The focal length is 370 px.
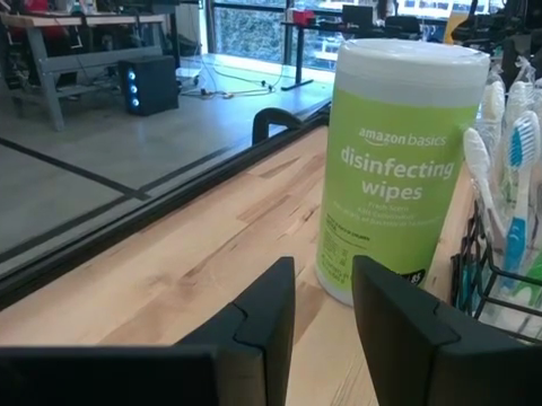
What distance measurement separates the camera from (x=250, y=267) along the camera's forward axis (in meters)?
0.371

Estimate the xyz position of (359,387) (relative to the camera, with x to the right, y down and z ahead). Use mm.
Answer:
(64, 132, 256)

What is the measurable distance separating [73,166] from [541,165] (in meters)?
2.863

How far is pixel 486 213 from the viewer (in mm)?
237

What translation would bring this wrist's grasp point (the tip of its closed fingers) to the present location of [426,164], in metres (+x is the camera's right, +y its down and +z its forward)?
(0.090, -0.047, 0.137)

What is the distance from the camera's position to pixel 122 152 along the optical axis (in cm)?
287.0

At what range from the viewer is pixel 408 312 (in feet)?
0.221

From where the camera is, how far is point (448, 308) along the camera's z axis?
0.069 metres

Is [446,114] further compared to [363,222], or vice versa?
[363,222]

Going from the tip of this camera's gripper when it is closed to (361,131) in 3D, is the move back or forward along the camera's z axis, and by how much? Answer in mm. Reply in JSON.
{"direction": "forward", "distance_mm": 142}

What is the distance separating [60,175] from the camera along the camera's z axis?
2.491 metres

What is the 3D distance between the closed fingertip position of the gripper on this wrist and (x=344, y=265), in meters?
0.207

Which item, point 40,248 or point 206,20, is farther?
point 206,20

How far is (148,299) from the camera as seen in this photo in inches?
13.00

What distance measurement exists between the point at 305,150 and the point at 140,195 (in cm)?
184.1

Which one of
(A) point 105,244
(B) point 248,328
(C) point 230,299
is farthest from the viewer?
(A) point 105,244

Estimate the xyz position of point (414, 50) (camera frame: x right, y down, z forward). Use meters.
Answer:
(0.097, -0.103, 0.239)

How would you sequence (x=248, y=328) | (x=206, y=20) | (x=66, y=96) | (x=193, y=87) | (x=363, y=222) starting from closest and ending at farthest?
(x=248, y=328), (x=363, y=222), (x=66, y=96), (x=193, y=87), (x=206, y=20)

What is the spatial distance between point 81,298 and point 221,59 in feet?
18.314

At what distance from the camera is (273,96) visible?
13.713 feet

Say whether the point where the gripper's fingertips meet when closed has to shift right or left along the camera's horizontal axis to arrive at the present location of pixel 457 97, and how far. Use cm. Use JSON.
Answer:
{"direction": "right", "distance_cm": 10.2}

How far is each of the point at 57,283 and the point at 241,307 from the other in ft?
1.111

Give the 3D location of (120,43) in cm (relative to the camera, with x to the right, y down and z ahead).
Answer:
(-152.7, -162.7, 381.2)

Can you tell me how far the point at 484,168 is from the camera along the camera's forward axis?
0.227 m

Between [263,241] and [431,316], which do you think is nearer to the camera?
[431,316]

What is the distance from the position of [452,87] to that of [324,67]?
4.646 m

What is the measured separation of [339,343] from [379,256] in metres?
0.077
